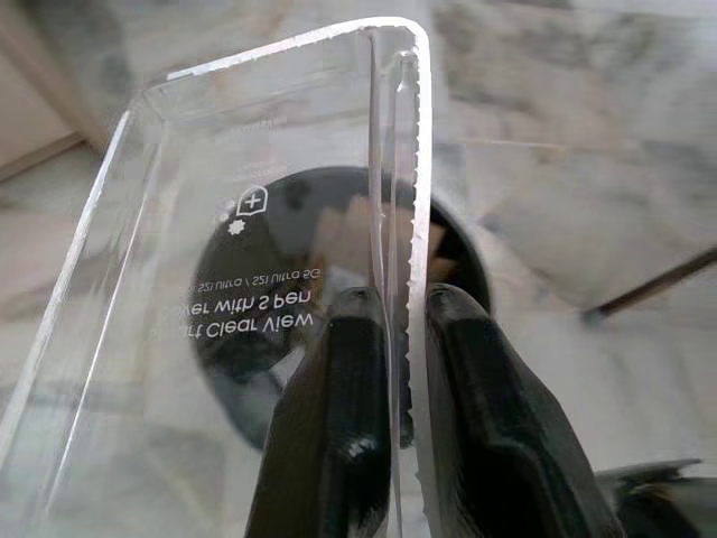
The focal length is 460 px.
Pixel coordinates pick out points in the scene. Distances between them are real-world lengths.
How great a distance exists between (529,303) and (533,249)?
0.324ft

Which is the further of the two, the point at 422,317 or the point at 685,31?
the point at 685,31

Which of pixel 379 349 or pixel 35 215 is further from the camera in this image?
pixel 35 215

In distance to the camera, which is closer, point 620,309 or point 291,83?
point 291,83

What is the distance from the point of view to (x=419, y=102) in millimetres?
115

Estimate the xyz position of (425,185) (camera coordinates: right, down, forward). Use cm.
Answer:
(1.5, -1.9, 10.6)

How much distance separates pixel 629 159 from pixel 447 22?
452mm

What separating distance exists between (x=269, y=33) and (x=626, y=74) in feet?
2.379

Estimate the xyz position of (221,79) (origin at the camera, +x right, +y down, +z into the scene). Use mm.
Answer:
(-46, -62, 151)

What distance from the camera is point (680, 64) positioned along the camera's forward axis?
3.077ft

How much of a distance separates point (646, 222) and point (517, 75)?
1.236 ft

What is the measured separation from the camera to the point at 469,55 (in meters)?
0.912

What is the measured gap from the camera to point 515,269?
0.806 meters

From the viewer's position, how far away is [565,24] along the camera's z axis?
37.37 inches

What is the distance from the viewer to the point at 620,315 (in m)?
0.809

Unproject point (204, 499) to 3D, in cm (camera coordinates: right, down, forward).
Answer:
(-21.6, 32.8, 63.8)

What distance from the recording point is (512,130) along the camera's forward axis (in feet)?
2.858

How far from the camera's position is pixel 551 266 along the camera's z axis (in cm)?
81.3

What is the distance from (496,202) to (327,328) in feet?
2.658

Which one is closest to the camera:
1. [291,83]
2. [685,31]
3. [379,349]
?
[379,349]

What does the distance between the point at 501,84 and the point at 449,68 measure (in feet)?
0.349

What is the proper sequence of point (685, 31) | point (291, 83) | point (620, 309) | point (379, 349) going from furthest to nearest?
point (685, 31) > point (620, 309) > point (291, 83) > point (379, 349)

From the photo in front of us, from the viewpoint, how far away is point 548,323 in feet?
2.592
